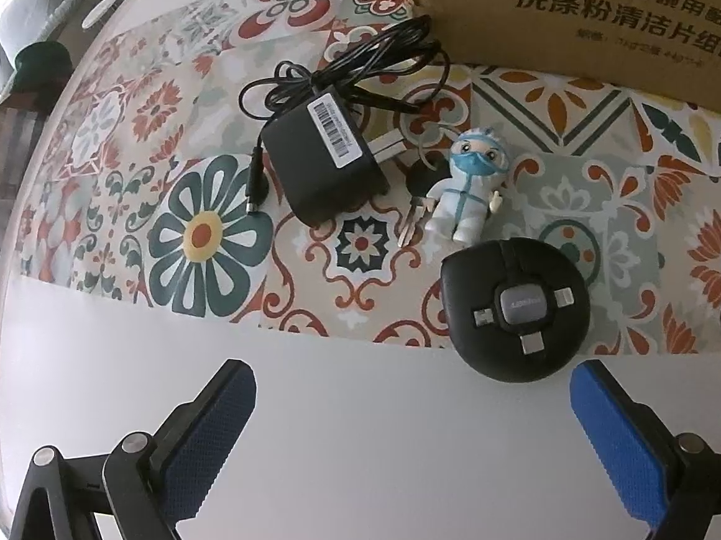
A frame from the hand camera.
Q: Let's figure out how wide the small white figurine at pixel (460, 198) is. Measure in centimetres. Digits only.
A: 2.3
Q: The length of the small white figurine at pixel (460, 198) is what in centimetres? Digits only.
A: 4.6
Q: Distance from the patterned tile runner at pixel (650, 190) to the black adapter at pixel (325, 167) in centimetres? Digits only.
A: 15.3
